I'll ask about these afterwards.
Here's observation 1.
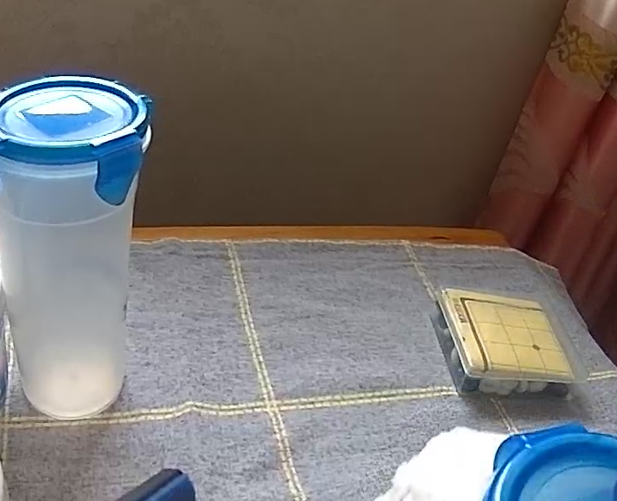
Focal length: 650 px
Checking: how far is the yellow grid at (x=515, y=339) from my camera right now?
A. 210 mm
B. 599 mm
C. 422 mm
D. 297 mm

C.

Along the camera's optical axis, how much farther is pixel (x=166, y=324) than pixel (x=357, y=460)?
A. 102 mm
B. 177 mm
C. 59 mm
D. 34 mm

C.

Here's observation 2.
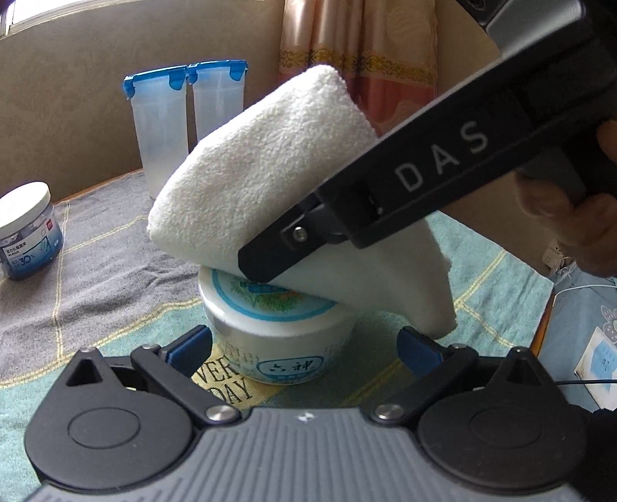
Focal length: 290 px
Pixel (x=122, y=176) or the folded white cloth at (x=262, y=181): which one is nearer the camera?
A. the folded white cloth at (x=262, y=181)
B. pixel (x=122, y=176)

A.

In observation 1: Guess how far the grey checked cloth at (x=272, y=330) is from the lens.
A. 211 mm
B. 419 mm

B.

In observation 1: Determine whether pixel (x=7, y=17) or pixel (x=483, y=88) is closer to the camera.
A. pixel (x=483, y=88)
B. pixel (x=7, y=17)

B.

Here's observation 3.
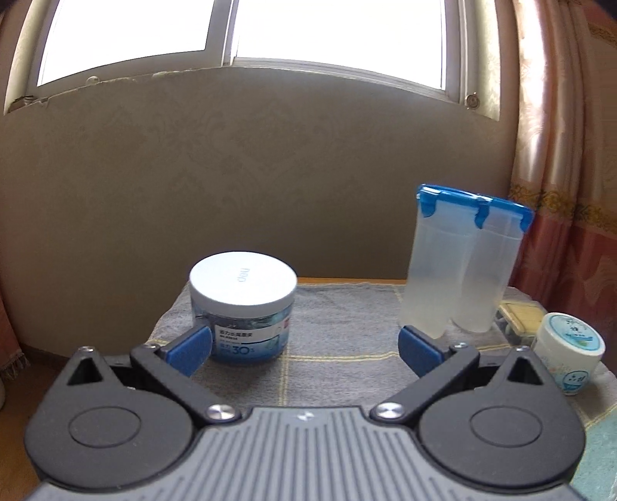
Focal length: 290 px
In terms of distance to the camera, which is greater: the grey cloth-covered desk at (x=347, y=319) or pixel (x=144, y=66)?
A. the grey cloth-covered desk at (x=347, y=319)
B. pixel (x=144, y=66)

B.

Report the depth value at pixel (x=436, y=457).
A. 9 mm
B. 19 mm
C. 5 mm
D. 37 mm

D.

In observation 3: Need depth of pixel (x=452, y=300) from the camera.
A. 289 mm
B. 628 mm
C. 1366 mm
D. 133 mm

A.

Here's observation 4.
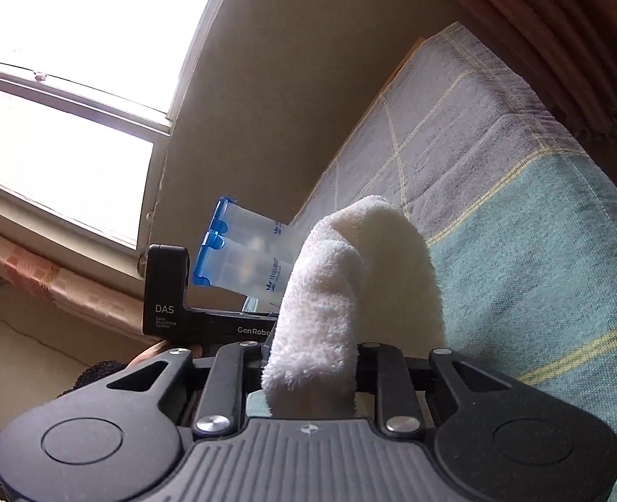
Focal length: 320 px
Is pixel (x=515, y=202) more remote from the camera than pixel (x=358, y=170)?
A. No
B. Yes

A.

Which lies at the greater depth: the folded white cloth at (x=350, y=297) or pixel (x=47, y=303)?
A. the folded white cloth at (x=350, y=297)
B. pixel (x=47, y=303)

B.

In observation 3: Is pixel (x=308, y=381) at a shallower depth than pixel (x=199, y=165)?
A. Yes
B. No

A.

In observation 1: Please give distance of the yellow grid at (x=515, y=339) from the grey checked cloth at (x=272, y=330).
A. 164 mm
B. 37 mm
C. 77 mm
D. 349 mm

A.

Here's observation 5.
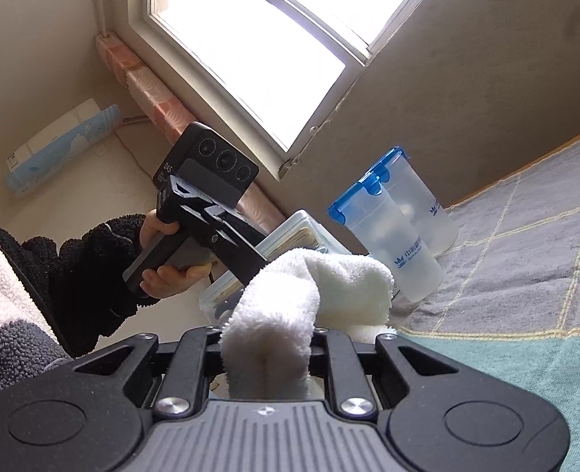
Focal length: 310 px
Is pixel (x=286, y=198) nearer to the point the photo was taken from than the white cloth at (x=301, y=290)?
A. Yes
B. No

B.

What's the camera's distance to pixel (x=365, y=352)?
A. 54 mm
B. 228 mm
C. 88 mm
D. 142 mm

C.

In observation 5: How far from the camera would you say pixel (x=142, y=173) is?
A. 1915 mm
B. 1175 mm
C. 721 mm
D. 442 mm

A.

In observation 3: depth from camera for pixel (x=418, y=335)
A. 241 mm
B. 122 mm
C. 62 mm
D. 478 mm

B.

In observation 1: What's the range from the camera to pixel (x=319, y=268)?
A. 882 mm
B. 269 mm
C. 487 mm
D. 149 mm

C.

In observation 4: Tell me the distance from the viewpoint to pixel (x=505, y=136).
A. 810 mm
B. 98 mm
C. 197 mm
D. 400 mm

C.

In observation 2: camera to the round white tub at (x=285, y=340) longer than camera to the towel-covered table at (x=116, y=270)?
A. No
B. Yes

A.

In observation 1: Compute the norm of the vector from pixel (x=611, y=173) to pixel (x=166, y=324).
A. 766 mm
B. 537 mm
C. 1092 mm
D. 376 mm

B.

